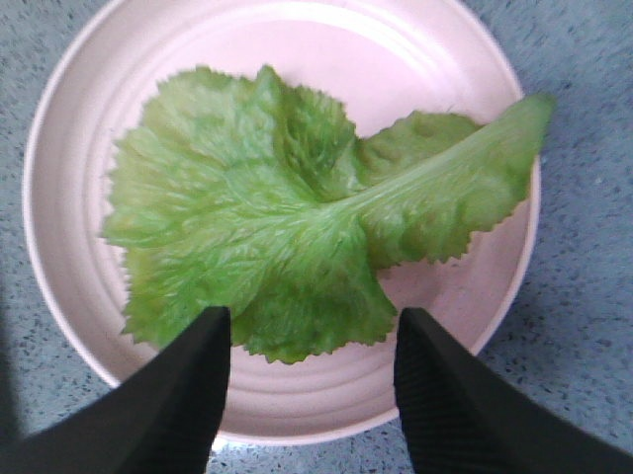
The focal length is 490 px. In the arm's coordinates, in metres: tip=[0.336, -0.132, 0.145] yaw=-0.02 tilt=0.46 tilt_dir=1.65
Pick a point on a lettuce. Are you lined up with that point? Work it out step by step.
Lettuce: pixel (255, 207)
Where the gripper would land: (321, 316)
Gap right in the picture ~ -0.026 m
Gap up in the picture ~ 0.041 m
Picture right, in the arm's axes = (cos(yaw), sin(yaw)) = (cos(-0.02), sin(-0.02)) = (1.000, -0.020)
Picture up, in the arm's axes = (-sin(yaw), cos(yaw)) = (0.020, 1.000)
Move = gap right * picture right + gap up * picture up = -0.026 * (1.000, -0.020) + 0.041 * (0.020, 1.000) = (-0.025, 0.042) m
New position = tip + move = (0.336, -0.132) + (-0.025, 0.042) = (0.311, -0.090) m
Distance to move = sqrt((-0.025)**2 + 0.042**2) = 0.049 m
Lined up (within 0.02 m)? 0.049 >= 0.02, so no
